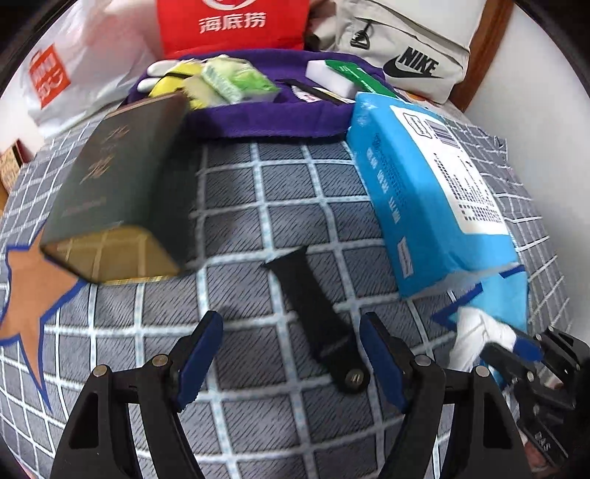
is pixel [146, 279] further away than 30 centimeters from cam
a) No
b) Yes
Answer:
a)
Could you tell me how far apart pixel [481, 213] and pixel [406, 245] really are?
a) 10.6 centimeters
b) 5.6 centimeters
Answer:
b)
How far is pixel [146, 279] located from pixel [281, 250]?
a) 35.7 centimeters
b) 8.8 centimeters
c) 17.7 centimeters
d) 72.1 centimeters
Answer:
b)
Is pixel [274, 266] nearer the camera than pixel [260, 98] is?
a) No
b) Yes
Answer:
b)
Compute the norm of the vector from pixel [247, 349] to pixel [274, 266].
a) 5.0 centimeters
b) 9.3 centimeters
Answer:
a)
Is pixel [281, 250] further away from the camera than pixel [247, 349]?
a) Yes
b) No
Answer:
a)
